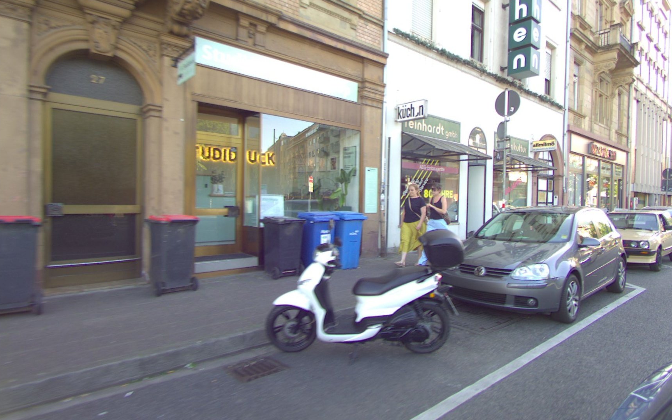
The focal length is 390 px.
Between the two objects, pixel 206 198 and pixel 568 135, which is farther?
pixel 568 135

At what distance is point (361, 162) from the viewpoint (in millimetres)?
8593

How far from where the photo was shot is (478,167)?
1262 cm

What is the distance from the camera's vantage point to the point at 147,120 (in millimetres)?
5916

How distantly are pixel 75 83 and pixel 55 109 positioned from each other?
460mm

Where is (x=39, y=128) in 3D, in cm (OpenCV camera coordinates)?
(-379, -100, 489)

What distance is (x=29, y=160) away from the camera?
15.7 feet

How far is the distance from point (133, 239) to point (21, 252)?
1785 millimetres

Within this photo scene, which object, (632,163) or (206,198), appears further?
(632,163)

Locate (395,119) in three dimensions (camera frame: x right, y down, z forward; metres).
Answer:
(1.43, -2.11, 9.32)

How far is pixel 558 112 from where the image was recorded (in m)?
16.0

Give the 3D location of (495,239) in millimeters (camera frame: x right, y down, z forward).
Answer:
(2367, 413, 5782)

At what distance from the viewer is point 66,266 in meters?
5.42

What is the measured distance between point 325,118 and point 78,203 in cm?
452

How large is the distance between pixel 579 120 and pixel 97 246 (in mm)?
19609

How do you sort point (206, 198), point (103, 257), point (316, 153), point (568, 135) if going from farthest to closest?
point (568, 135) > point (316, 153) > point (206, 198) > point (103, 257)

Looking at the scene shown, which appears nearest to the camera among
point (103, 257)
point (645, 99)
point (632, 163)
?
point (103, 257)

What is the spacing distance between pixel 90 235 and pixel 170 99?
2.24 metres

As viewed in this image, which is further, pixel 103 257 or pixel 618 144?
pixel 618 144

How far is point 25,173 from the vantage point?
4.75 m

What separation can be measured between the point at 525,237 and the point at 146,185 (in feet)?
18.9

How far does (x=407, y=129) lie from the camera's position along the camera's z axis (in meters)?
9.63

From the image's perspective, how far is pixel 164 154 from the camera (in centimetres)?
581
